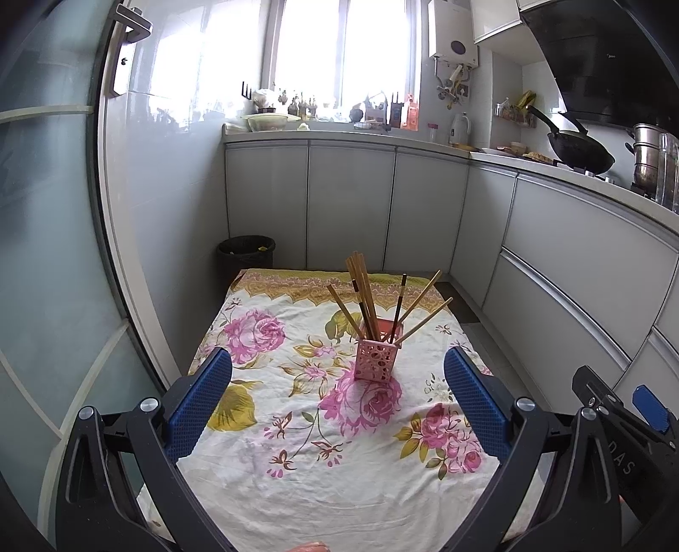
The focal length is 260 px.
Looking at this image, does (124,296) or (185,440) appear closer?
(185,440)

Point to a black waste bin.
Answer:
(246,251)

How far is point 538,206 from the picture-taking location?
709mm

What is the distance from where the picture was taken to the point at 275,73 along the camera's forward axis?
140.6 cm

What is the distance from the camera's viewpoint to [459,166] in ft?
3.789

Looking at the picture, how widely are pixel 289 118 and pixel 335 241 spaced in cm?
75.8

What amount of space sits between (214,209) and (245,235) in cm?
21.5

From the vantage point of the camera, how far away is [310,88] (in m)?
1.482

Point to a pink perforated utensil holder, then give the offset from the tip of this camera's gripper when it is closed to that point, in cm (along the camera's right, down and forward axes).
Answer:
(377, 358), offset (6.6, 10.7, 31.5)

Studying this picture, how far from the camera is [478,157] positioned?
1043mm

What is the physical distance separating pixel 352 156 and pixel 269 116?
52.6cm

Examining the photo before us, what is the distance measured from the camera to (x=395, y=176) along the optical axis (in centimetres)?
117.5

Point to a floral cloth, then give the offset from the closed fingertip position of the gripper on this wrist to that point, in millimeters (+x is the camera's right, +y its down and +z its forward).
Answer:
[297,425], offset (-68, 203, 242)

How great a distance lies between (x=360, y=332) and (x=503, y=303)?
0.830 m

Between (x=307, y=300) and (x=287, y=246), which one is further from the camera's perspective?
(x=287, y=246)

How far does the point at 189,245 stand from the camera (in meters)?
0.811

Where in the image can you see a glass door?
(43,255)

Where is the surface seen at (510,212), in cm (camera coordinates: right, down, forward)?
(69.3, -26.5, 87.4)

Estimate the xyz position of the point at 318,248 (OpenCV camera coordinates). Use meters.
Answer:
(-0.108, -0.148, 1.322)

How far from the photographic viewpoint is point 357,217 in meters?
1.261
